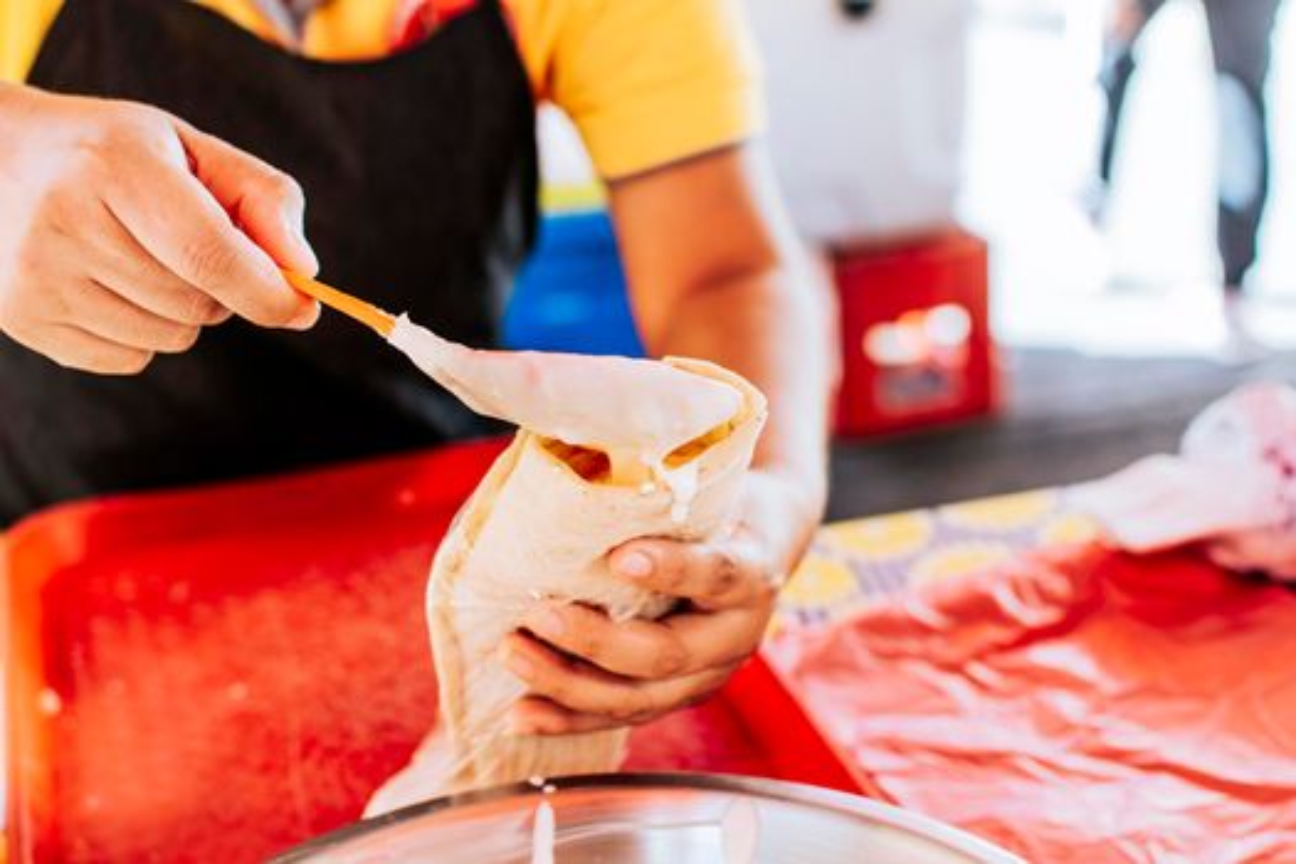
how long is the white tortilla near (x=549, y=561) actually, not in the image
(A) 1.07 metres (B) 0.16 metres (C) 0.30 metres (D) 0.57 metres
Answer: C
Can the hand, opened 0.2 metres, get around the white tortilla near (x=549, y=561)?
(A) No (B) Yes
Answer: B
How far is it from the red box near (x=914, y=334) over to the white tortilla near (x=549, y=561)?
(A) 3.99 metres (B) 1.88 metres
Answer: B
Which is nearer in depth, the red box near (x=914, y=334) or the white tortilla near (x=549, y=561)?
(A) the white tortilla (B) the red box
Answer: A
